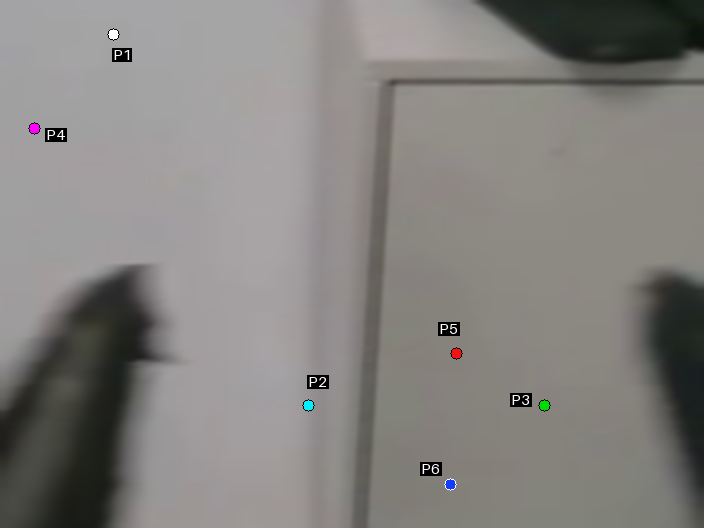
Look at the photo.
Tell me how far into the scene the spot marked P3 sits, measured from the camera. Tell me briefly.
Somewhere near 47 cm.

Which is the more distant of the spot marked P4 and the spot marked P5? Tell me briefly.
The spot marked P4 is deeper.

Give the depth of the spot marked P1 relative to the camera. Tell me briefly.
I'd say 59 cm.

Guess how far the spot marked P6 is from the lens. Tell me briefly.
Approximately 49 cm.

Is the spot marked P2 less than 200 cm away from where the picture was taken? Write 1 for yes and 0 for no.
1

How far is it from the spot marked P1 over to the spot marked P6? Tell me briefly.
Somewhere around 33 cm.

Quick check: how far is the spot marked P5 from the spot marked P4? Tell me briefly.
Estimated: 32 cm.

